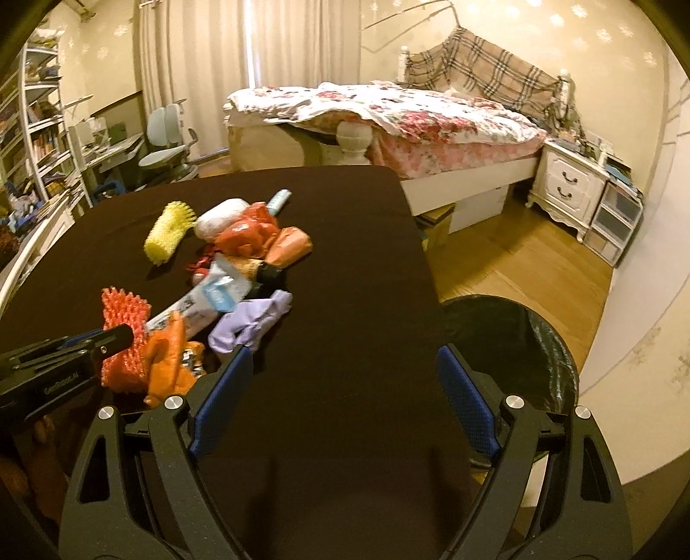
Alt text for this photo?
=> Robot gripper over a cluttered bedroom table
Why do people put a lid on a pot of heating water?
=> A lid traps heat, so the water boils sooner.
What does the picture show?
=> A gripper reaches over a dark table with a pile of colourful items, with a bin beside it and a bedroom in the background.
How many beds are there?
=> One bed
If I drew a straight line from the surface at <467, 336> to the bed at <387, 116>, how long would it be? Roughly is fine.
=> 62 centimeters
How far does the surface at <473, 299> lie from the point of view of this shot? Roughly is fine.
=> 38 centimeters
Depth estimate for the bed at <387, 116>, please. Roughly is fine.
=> 65 centimeters
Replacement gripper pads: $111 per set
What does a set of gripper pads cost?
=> A set of gripper pads costs $111.
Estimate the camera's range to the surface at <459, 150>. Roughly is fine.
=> 87 centimeters
